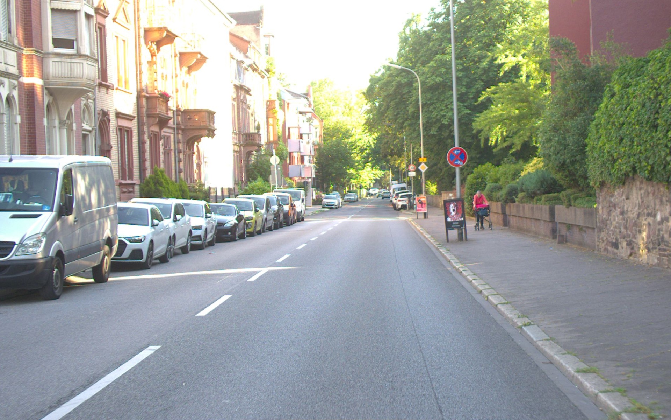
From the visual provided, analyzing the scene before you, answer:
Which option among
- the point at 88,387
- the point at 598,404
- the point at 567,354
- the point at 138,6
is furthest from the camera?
the point at 138,6

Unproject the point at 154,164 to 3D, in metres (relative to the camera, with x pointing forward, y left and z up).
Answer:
(52.48, 7.83, 1.78)

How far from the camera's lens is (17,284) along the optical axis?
59.1 ft

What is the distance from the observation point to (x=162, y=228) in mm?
26787

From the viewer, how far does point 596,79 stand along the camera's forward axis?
28118 millimetres

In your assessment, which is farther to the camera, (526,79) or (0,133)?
(526,79)

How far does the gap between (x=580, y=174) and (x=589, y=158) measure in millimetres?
1334

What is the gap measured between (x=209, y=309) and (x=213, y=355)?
4612mm

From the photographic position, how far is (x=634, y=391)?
8685mm

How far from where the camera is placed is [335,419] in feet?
26.7

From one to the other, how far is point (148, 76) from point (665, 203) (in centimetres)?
3583

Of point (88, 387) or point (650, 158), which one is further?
point (650, 158)

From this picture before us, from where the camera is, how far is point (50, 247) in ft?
60.4

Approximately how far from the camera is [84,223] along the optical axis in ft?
65.2

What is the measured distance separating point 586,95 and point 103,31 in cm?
1803

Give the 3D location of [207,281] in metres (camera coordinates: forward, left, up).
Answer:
(21.36, 2.25, -1.33)

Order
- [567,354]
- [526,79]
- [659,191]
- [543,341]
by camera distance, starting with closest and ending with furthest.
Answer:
1. [567,354]
2. [543,341]
3. [659,191]
4. [526,79]

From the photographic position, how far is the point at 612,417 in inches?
323

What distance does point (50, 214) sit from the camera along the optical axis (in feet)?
61.6

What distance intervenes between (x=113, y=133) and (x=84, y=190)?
27073mm

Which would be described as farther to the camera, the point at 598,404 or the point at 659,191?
the point at 659,191

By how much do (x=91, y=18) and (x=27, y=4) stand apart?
2958 millimetres

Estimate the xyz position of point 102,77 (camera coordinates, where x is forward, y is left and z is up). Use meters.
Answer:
(38.93, 7.49, 4.14)
